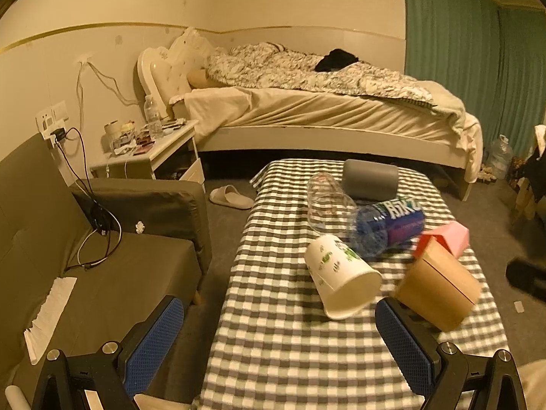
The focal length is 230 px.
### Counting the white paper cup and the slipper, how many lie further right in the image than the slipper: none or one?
One.

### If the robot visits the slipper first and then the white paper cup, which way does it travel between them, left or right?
Right.

